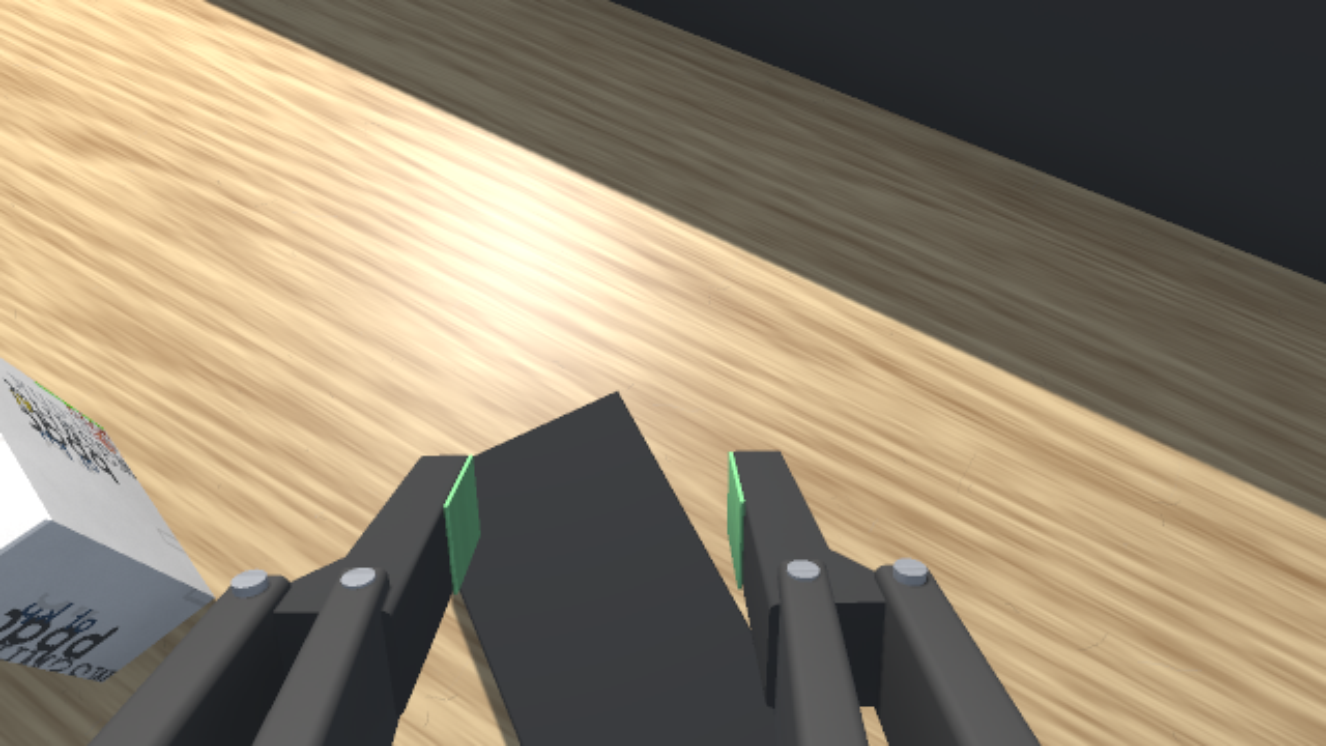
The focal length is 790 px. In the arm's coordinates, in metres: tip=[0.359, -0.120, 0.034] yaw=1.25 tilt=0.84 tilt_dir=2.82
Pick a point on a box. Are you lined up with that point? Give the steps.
Box: pixel (606, 595)
Spot straight below the gripper: (620, 594)
Error right in the image ≈ -0.004 m
Error up in the image ≈ 0.001 m
Image right, in the arm's axes = (cos(yaw), sin(yaw)) = (cos(1.25), sin(1.25)) = (0.315, 0.949)
Image up, in the arm's axes = (-sin(yaw), cos(yaw)) = (-0.949, 0.315)
Move = error right × image right + error up × image up = -0.004 × (0.315, 0.949) + 0.001 × (-0.949, 0.315) = (-0.002, -0.003) m
Target = tip + move = (0.359, -0.120) + (-0.002, -0.003) = (0.357, -0.123) m
Length of the move = √((-0.002)² + (-0.003)²) = 0.004 m
Lined up (within 0.02 m)? 0.004 < 0.02, so yes
